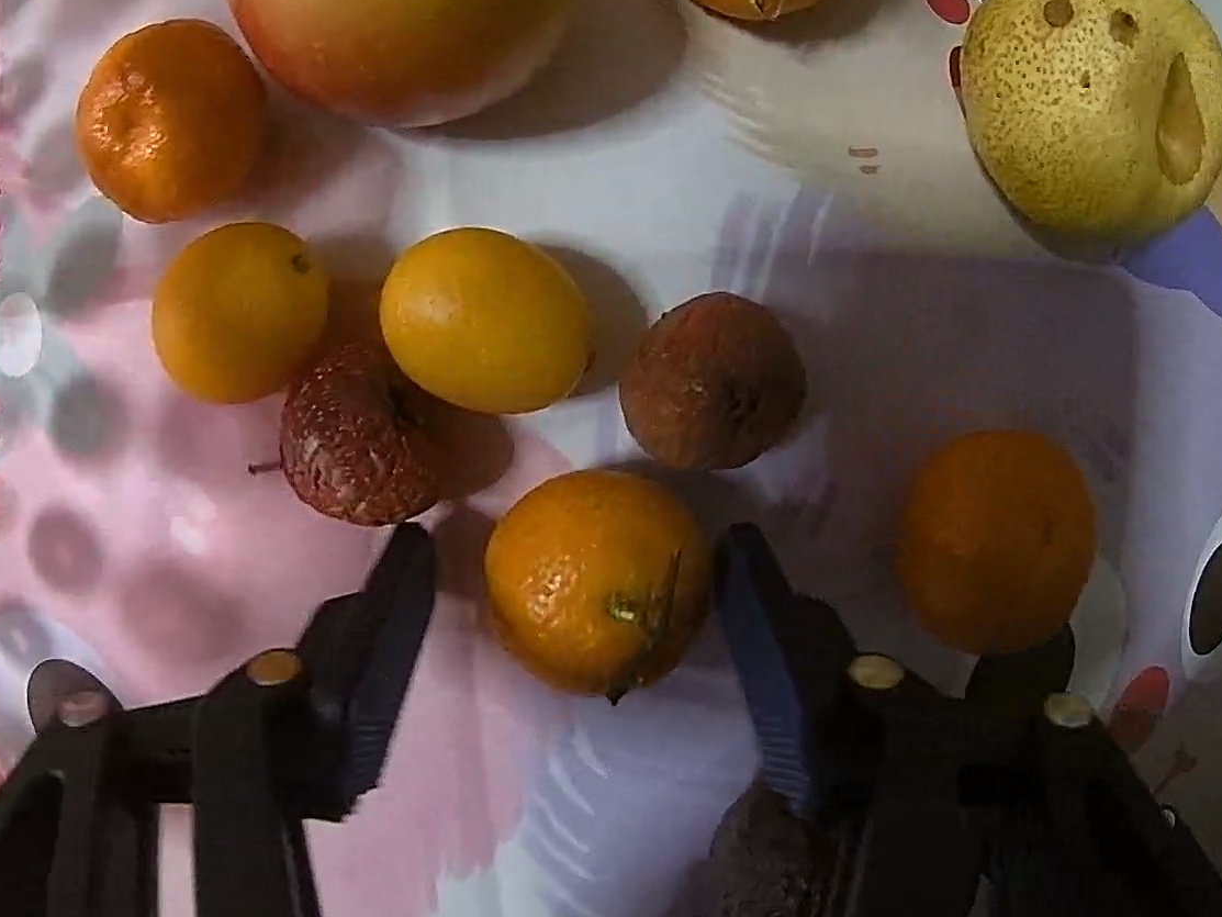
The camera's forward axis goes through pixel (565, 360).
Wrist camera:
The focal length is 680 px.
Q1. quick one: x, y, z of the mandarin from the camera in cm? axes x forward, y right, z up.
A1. (9.5, 0.5, -3.0)

